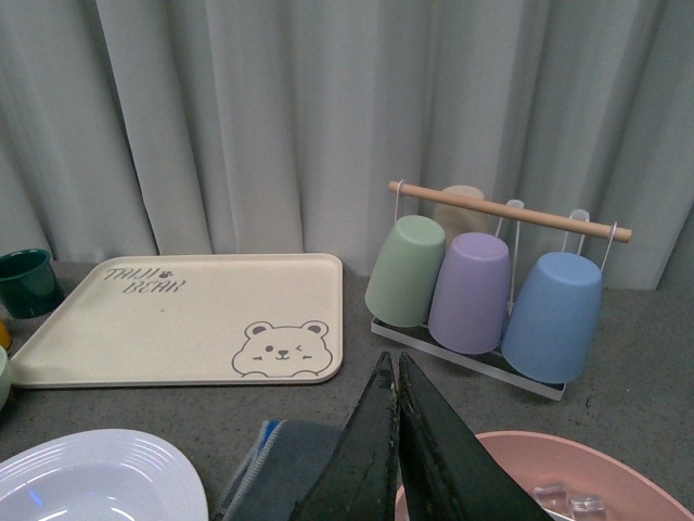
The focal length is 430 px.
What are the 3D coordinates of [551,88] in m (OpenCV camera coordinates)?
(0.263, -0.229, 0.553)

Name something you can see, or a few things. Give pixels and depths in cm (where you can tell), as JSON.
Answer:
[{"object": "pink bowl", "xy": [542, 478], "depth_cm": 30.1}, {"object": "cup rack", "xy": [466, 354]}]

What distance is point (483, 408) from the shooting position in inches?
17.44

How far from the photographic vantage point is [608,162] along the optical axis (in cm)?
57.9

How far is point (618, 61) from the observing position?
0.49 m

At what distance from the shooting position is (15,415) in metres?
0.44

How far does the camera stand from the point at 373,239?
63.3cm

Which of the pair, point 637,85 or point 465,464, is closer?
point 465,464

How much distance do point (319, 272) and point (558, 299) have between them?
0.37 m

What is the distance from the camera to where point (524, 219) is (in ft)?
1.50

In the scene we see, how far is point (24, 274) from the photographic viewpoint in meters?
0.56

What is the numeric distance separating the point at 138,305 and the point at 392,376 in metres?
0.59

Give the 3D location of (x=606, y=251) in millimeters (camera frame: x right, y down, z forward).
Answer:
(247, -14, 408)

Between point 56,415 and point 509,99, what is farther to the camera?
point 509,99

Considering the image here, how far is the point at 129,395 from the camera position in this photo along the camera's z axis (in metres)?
0.46

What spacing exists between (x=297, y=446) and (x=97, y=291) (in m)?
0.42

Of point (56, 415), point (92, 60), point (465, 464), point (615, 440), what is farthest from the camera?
point (92, 60)

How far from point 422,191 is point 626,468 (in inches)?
13.35
